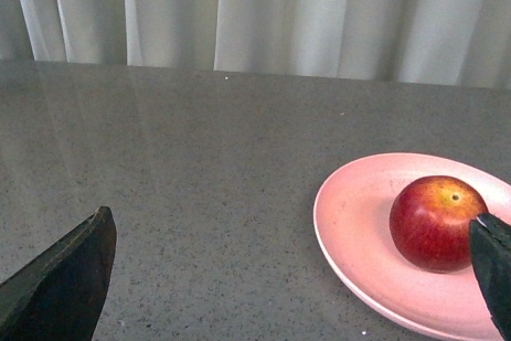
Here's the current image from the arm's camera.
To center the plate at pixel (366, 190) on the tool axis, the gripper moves 0.120 metres right and 0.220 metres down.
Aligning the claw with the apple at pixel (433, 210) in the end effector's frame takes 0.141 metres right and 0.160 metres down.
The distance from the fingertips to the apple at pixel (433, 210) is 0.291 metres.
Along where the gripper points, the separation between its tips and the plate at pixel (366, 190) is 0.301 metres.
